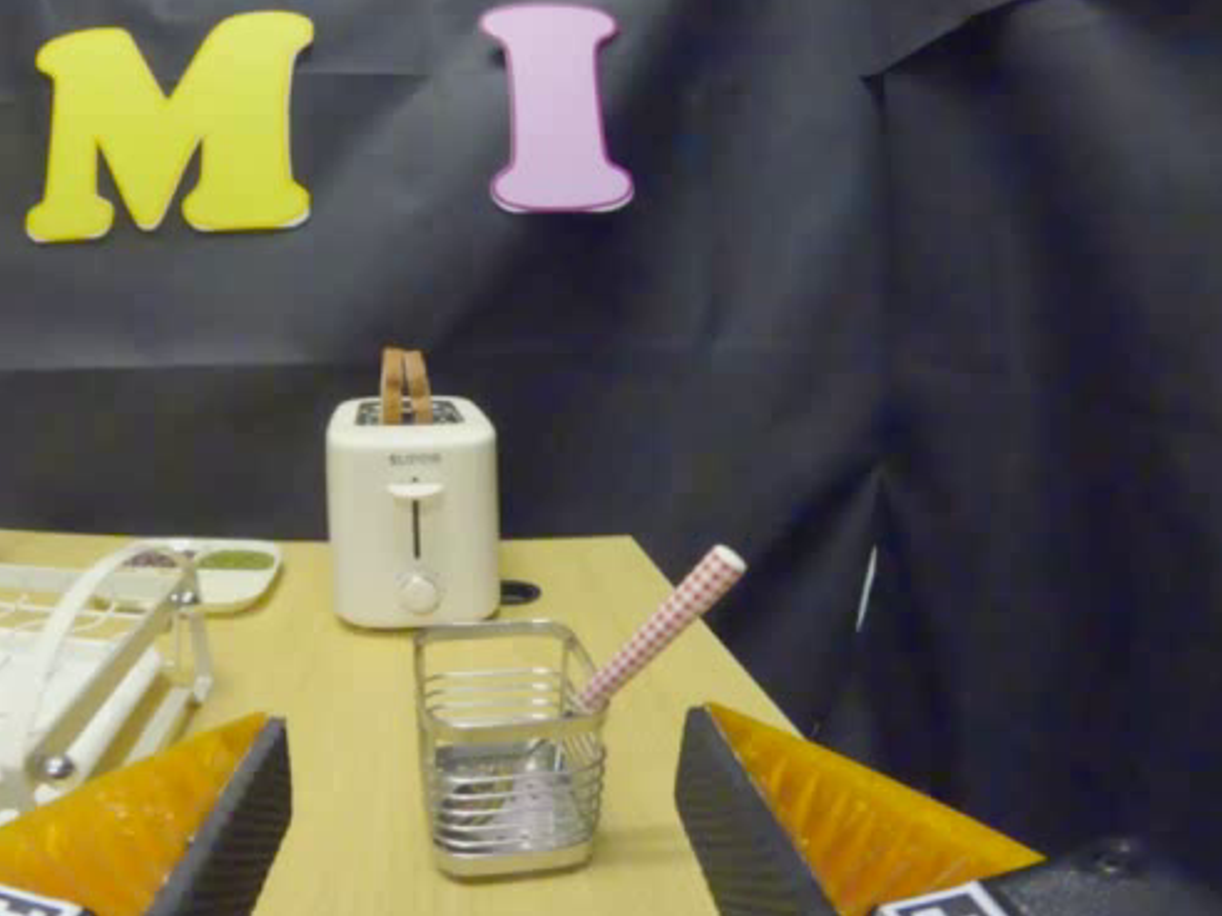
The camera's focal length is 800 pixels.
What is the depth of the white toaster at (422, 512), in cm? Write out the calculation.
Real span: about 11.8 cm
Edge pixels: (330, 515), (497, 510)
Apparent span = sqrt((497 - 330)^2 + (515 - 510)^2) = 167 px
Depth = focal length * real span / apparent span = 800 * 11.8 / 167 = 56.5 cm
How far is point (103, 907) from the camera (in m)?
0.072
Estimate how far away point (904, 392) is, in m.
0.882
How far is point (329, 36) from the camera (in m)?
0.829
